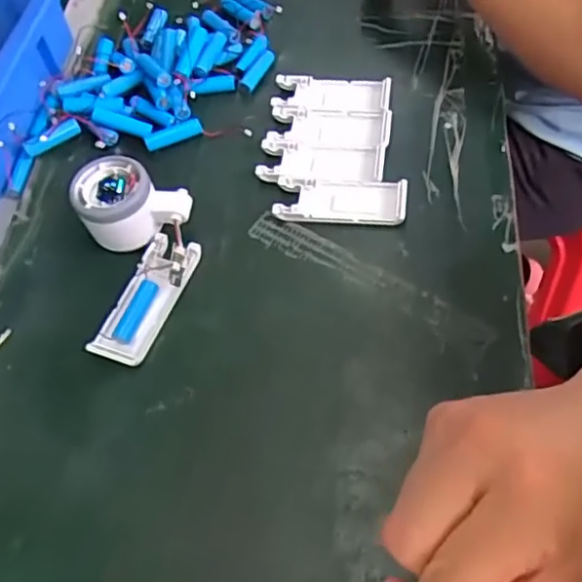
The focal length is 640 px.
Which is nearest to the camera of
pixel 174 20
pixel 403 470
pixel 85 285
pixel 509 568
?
pixel 509 568

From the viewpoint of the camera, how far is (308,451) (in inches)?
16.55

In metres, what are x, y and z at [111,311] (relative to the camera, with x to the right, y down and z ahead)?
(-0.131, 0.015, 0.486)

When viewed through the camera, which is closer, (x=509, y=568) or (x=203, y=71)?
(x=509, y=568)

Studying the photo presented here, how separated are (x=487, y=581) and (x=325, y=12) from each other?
0.592 meters

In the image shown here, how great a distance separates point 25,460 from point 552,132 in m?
0.621

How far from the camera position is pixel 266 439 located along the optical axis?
0.429 m

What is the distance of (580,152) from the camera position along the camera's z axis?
70.5 cm

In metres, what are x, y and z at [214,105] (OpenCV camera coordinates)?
(-0.070, -0.172, 0.593)

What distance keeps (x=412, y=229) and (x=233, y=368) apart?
0.175 m

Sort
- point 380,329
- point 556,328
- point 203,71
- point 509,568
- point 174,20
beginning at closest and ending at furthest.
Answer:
point 509,568 < point 556,328 < point 380,329 < point 203,71 < point 174,20

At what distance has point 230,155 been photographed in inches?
22.21

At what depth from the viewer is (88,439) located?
0.446 m

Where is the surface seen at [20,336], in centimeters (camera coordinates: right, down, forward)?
(-19.6, 3.3, 48.9)

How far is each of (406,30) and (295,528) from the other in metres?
0.475

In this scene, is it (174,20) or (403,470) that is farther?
(174,20)

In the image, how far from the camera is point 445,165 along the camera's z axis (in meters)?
0.527

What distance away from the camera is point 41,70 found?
0.601 m

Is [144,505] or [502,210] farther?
[502,210]

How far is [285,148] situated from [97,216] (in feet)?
0.549

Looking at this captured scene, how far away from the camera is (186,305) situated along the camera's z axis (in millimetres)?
500

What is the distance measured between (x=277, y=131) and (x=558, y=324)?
31.7 cm

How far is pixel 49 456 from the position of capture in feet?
1.450
